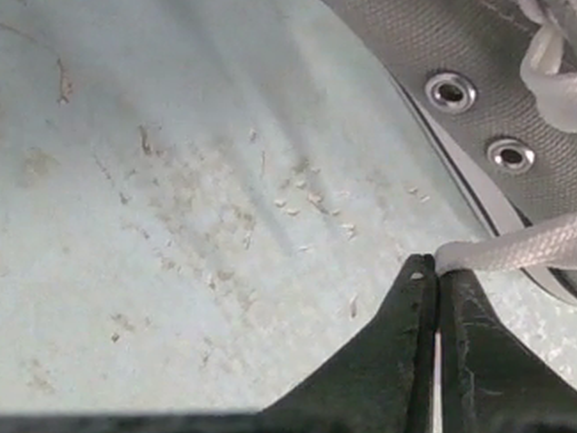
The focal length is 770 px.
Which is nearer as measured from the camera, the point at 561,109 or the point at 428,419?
the point at 428,419

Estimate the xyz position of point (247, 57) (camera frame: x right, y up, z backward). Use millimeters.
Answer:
(-8, 33, -163)

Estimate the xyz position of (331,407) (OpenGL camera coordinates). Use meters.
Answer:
(0.005, -0.019, -0.080)

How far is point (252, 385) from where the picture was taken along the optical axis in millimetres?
185

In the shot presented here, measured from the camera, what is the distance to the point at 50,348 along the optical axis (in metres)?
0.169

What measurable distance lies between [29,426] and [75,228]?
0.130m

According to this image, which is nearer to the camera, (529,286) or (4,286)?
(4,286)

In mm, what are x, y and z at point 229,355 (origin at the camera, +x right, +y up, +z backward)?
(-12, -31, -181)

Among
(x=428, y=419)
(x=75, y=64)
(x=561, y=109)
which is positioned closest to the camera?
(x=428, y=419)

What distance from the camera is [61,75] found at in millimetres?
155

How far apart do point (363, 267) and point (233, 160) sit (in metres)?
0.041

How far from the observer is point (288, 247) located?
0.584 feet

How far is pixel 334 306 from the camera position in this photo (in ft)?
0.609

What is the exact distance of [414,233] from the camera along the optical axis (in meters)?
0.186

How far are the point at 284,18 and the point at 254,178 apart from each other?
3.5 centimetres

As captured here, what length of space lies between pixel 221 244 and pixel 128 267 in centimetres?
1.9

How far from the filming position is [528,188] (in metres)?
0.141

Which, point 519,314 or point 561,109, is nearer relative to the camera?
point 561,109

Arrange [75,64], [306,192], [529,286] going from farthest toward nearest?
[529,286], [306,192], [75,64]

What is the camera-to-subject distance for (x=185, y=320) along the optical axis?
0.176m

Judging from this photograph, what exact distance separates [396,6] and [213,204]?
65 millimetres

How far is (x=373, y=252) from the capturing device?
0.185 m

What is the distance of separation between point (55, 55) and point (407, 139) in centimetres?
7.6
